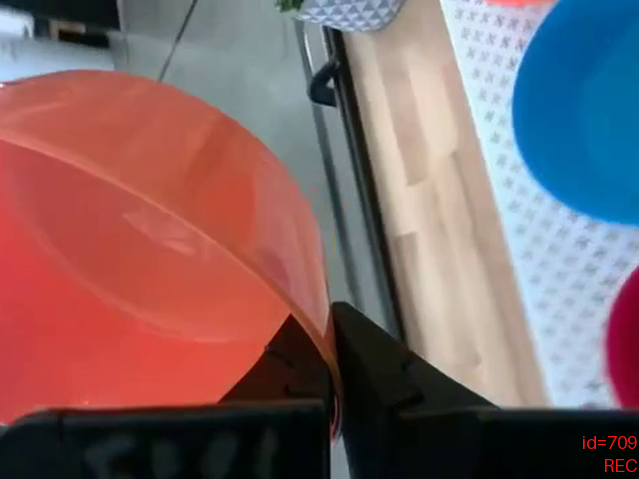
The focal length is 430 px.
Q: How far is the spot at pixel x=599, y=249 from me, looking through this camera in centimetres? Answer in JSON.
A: {"answer_cm": 24.6}
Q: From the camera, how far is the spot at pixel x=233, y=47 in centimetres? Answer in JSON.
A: {"answer_cm": 297.5}
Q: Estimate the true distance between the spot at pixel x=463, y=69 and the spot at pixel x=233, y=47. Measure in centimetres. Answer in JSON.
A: {"answer_cm": 301.4}
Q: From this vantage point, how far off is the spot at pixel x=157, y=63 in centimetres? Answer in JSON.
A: {"answer_cm": 448.9}
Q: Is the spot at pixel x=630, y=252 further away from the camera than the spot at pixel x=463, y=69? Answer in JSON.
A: {"answer": false}
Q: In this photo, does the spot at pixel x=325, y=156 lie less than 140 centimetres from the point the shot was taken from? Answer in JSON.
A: {"answer": false}
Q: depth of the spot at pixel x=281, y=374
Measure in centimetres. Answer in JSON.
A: {"answer_cm": 6.7}
